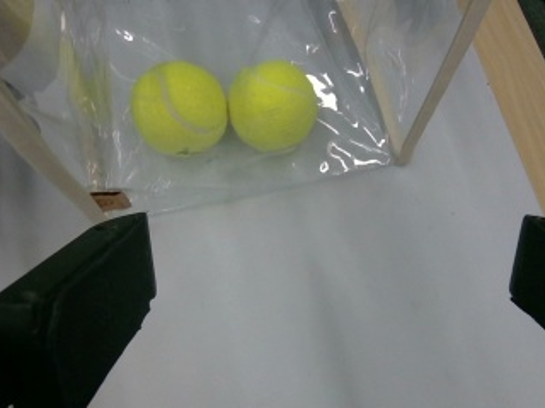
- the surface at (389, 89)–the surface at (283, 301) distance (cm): 21.1
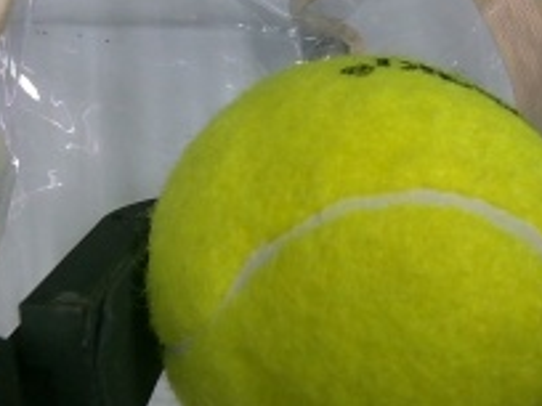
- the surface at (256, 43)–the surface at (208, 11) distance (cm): 3.5
